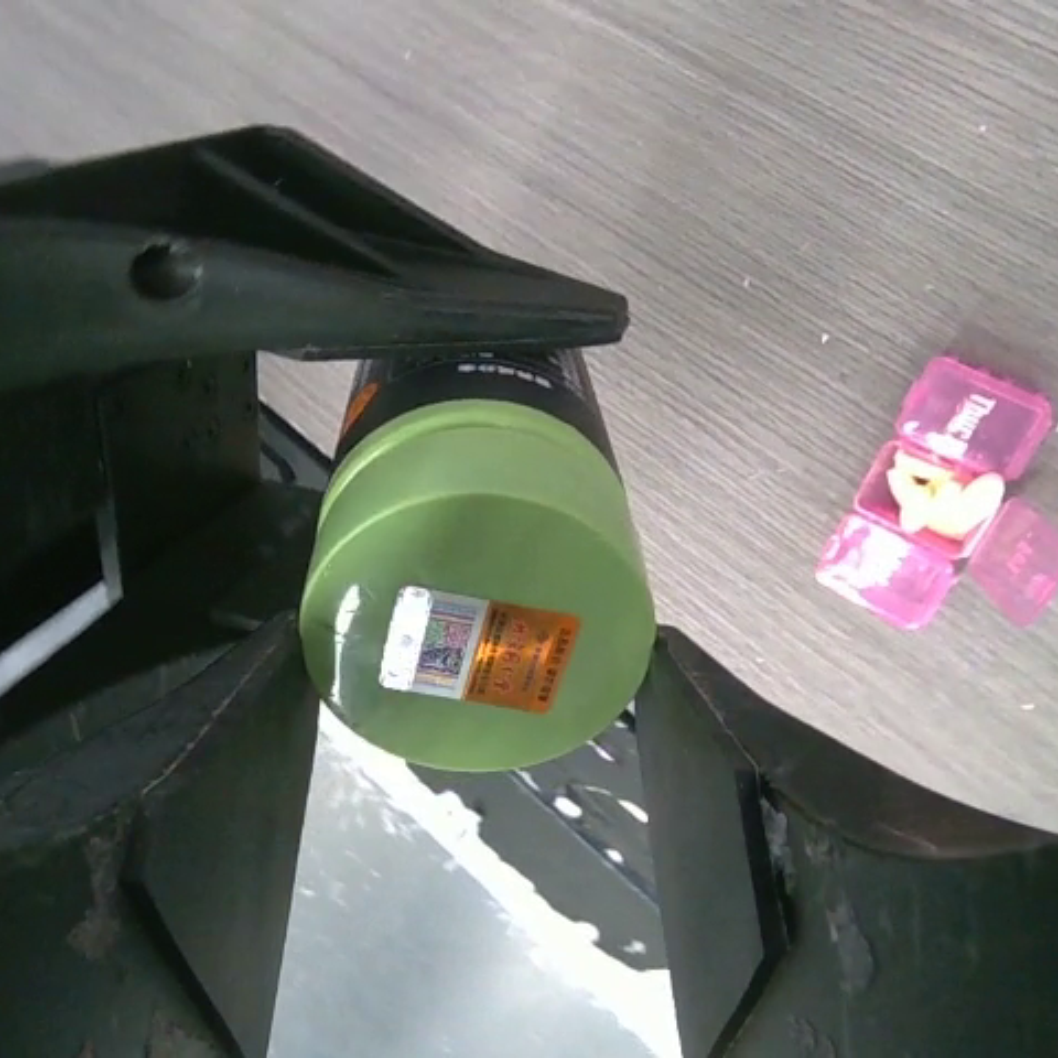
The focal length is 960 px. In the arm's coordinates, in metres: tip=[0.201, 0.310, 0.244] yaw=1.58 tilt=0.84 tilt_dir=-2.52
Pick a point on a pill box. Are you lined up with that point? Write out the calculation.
Pill box: at (977, 419)
Going straight down, the gripper lands at: (473, 639)
Error right in the image ≈ 0.046 m
Error up in the image ≈ 0.020 m
Image right, in the arm's axes = (cos(yaw), sin(yaw)) = (cos(1.58), sin(1.58)) = (-0.009, 1.000)
Image up, in the arm's axes = (-sin(yaw), cos(yaw)) = (-1.000, -0.009)
Move = error right * image right + error up * image up = 0.046 * (-0.009, 1.000) + 0.020 * (-1.000, -0.009) = (-0.020, 0.046) m
Goal = tip + move = (0.201, 0.310) + (-0.020, 0.046) = (0.181, 0.356) m
Distance to move = sqrt((-0.020)^2 + 0.046^2) = 0.050 m
Lined up (within 0.02 m)? 0.050 >= 0.02, so no
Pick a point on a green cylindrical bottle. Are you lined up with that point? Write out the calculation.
Green cylindrical bottle: at (477, 611)
Going straight down, the gripper lands at: (473, 639)
Error right in the image ≈ 0.012 m
Error up in the image ≈ 0.011 m
Image right, in the arm's axes = (cos(yaw), sin(yaw)) = (cos(1.58), sin(1.58)) = (-0.009, 1.000)
Image up, in the arm's axes = (-sin(yaw), cos(yaw)) = (-1.000, -0.009)
Move = error right * image right + error up * image up = 0.012 * (-0.009, 1.000) + 0.011 * (-1.000, -0.009) = (-0.011, 0.012) m
Goal = tip + move = (0.201, 0.310) + (-0.011, 0.012) = (0.190, 0.322) m
Distance to move = sqrt((-0.011)^2 + 0.012^2) = 0.016 m
Lined up (within 0.02 m)? 0.016 < 0.02, so yes
